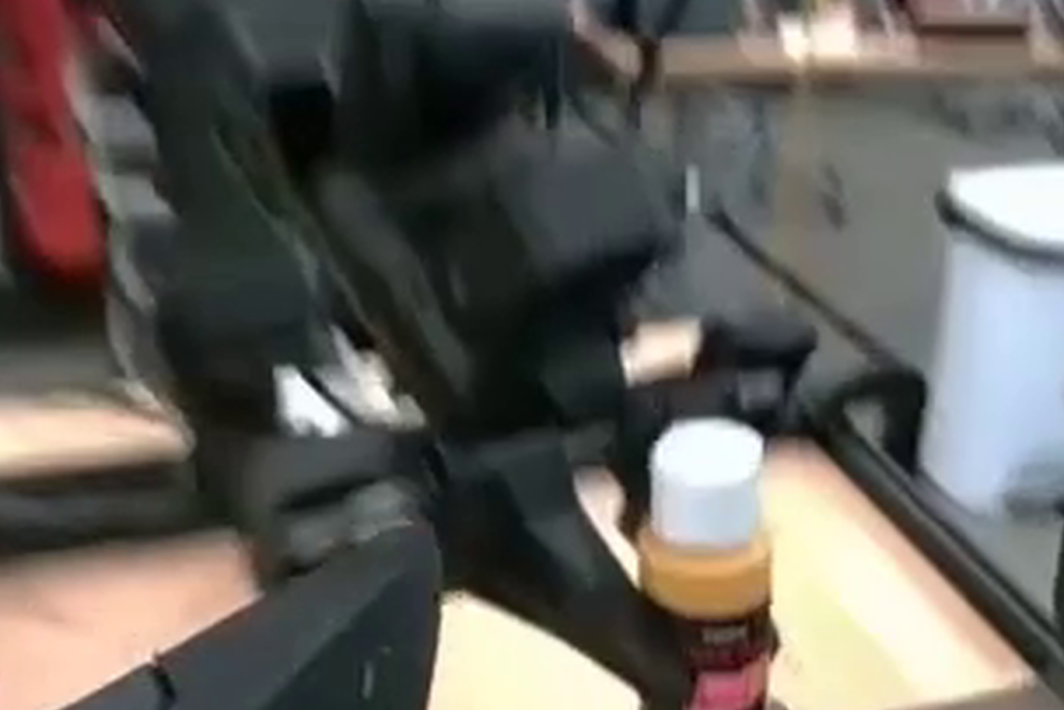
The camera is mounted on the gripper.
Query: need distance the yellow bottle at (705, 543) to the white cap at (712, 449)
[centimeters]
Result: 2.3
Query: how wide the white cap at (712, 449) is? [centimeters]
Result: 2.5
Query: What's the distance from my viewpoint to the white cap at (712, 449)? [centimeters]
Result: 27.0
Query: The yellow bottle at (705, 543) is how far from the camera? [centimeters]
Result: 27.0
